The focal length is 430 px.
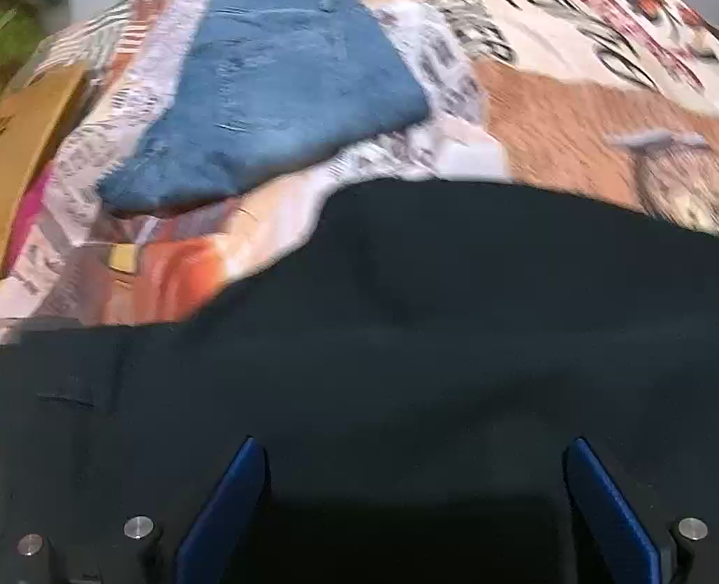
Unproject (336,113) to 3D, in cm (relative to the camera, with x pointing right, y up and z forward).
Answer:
(-1.9, 12.7, 28.8)

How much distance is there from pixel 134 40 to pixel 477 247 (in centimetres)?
84.1

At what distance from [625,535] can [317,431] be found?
9.4 cm

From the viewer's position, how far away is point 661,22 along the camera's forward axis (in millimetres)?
348

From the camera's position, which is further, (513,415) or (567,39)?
(567,39)

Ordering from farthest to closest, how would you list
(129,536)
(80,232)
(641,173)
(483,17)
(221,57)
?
(221,57) → (483,17) → (80,232) → (641,173) → (129,536)

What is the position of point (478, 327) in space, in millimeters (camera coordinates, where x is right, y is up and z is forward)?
(40, -12, 138)

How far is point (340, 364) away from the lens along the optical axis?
140 mm

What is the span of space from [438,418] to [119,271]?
9.24 inches

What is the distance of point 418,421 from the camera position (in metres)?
0.125

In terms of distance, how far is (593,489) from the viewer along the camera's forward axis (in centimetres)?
8.3

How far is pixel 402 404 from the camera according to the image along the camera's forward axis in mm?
127

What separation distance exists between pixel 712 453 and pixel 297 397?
151mm

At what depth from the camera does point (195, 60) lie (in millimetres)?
361

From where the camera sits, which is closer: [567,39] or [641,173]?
[641,173]

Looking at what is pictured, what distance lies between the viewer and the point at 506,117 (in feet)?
0.847

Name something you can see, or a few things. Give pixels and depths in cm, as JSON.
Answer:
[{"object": "patterned bedspread", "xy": [589, 105], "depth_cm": 27.7}]

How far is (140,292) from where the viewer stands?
0.253 metres
